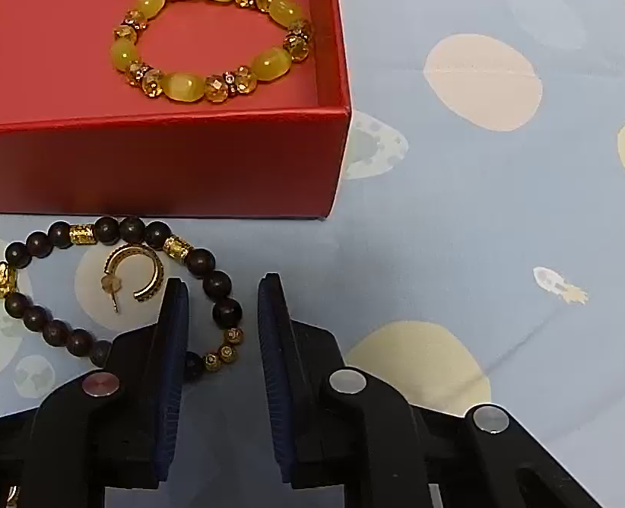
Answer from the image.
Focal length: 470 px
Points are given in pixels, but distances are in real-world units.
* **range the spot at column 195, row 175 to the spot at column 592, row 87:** 163 mm
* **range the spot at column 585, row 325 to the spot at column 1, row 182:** 177 mm
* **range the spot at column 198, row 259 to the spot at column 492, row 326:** 85 mm
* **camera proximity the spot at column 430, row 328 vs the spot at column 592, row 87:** the spot at column 430, row 328
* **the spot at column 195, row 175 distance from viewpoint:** 110 mm
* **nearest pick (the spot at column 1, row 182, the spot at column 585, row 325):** the spot at column 1, row 182
